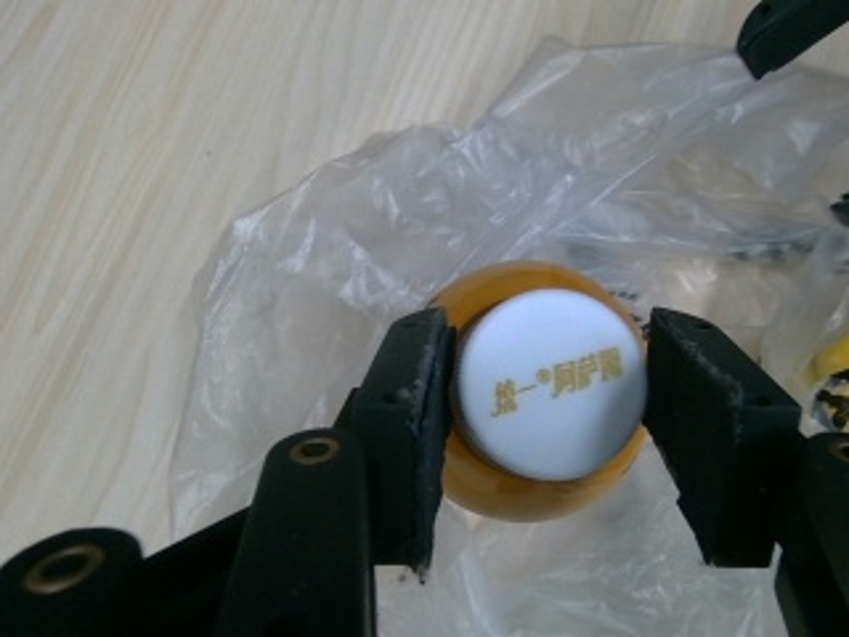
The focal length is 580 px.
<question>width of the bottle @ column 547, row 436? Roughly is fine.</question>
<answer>3 cm.</answer>
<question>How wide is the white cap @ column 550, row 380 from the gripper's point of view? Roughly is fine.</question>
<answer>3 cm.</answer>
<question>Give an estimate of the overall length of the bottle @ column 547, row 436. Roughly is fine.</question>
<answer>5 cm.</answer>
